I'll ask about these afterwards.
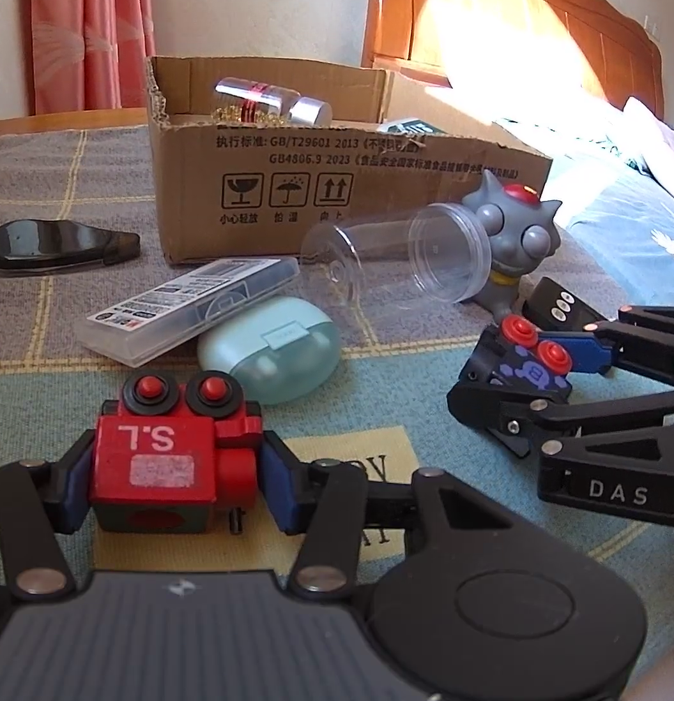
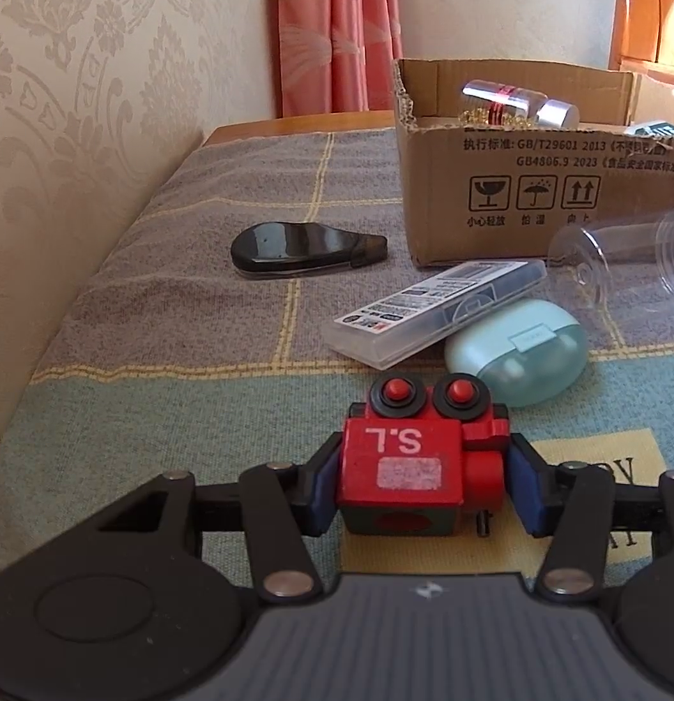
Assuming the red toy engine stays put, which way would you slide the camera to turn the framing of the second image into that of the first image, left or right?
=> Right.
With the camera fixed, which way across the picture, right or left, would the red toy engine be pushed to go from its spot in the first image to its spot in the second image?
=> Right.
